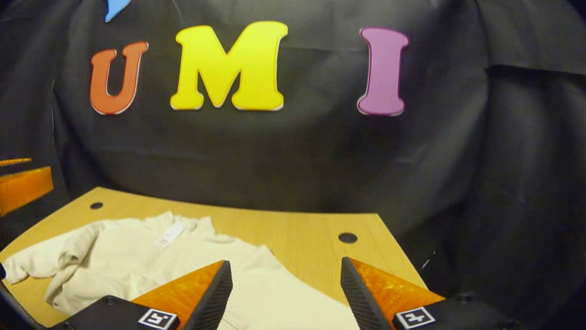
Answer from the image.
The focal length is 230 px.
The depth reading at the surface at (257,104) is 65.0 centimetres.
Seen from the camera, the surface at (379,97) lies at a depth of 63.6 centimetres.
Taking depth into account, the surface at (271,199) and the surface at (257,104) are 35.0 centimetres apart.
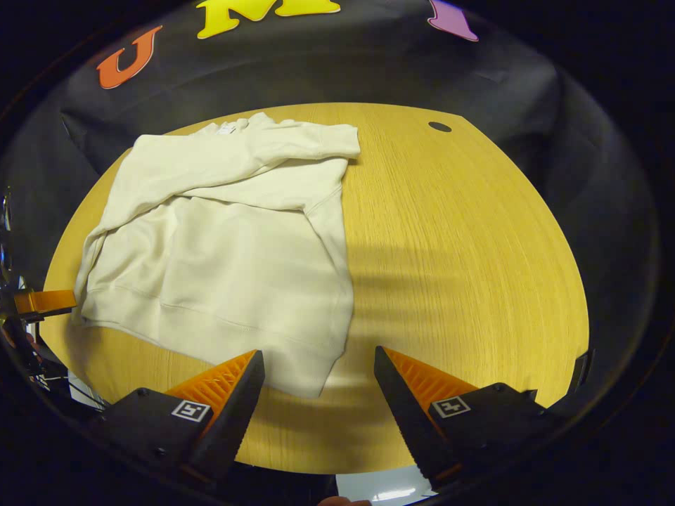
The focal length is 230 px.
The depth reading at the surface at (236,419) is 6.9 centimetres.
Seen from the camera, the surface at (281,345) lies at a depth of 16.1 centimetres.
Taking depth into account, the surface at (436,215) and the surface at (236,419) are 27.8 centimetres apart.
